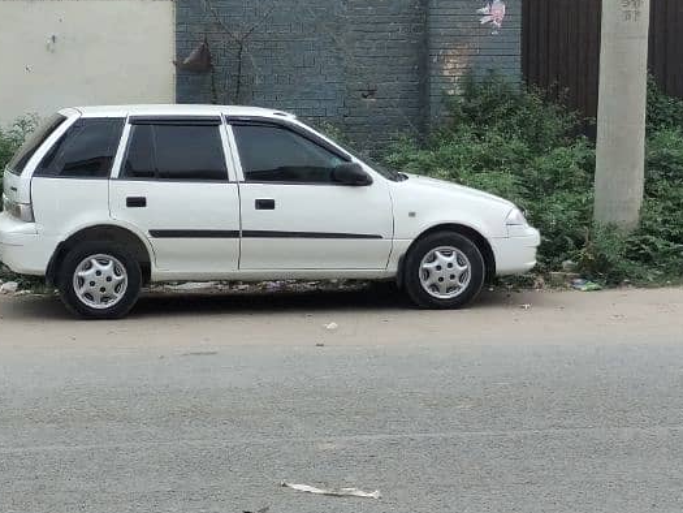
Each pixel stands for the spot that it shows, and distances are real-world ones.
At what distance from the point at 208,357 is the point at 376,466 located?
8.20 feet

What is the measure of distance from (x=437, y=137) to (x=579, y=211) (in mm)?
3031

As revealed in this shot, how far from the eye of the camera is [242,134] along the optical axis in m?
9.87

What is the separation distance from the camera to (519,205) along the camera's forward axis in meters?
12.2

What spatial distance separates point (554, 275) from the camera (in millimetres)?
11539

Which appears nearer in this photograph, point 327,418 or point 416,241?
point 327,418

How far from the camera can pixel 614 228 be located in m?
11.8

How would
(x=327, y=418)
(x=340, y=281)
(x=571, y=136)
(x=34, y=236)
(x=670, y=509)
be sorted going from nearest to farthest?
(x=670, y=509) < (x=327, y=418) < (x=34, y=236) < (x=340, y=281) < (x=571, y=136)

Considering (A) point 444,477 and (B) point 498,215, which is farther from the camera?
(B) point 498,215

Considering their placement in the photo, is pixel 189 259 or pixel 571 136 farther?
pixel 571 136

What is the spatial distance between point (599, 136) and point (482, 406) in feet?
17.3

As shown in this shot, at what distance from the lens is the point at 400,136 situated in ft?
50.0

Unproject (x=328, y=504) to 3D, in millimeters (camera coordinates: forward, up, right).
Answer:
(5695, -1017, -54)

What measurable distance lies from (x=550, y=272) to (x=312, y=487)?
610 cm

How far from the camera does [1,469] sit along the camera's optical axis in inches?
240

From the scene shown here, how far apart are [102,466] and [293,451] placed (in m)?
0.89

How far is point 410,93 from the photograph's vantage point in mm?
15480

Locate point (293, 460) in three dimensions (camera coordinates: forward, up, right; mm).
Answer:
(6304, -927, -220)

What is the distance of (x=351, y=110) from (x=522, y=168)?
8.35 ft

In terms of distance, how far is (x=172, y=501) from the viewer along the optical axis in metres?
5.70

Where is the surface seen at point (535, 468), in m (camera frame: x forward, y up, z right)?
(6.20, -0.94, 0.86)

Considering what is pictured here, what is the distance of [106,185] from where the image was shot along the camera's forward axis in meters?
9.57

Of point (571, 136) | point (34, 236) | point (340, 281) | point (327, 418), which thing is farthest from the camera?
point (571, 136)
